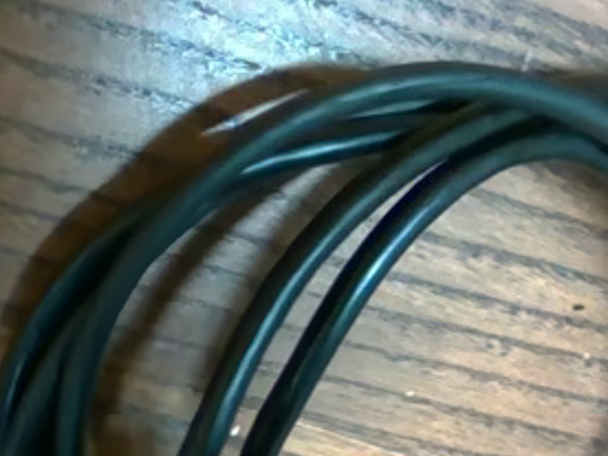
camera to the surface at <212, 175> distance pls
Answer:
Depth: 9.2 centimeters.
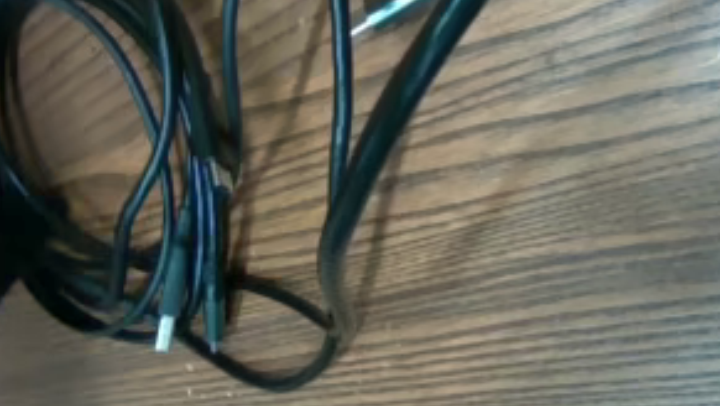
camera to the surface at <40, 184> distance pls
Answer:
Depth: 33.3 centimeters.
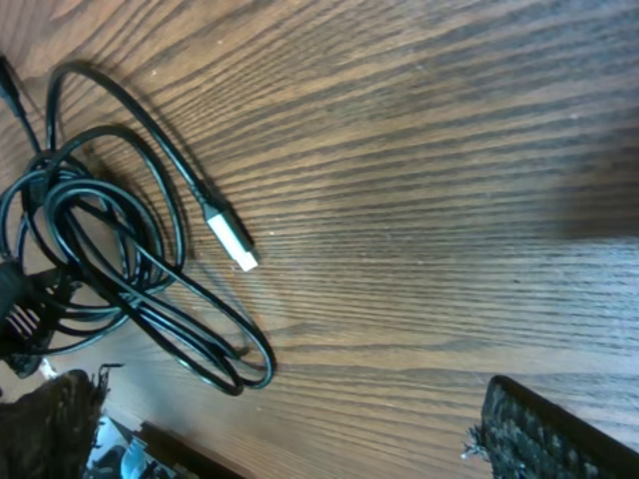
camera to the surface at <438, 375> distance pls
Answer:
Depth: 16.2 centimeters.
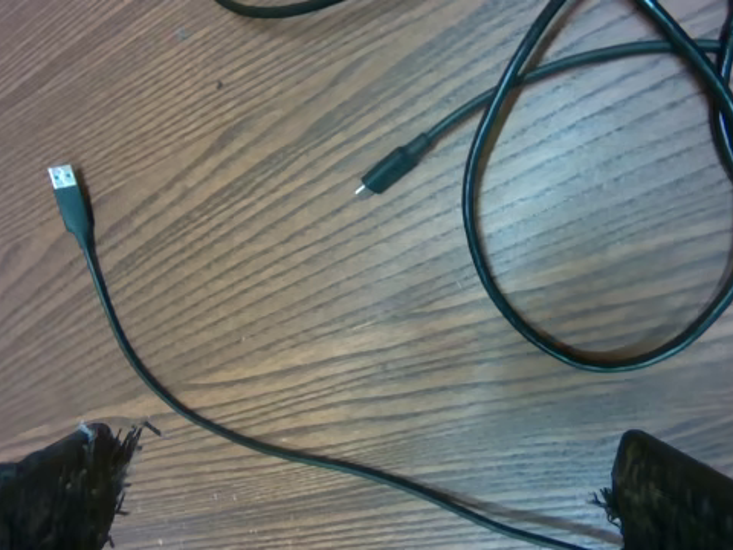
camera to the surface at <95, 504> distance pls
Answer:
Depth: 8.3 centimeters.
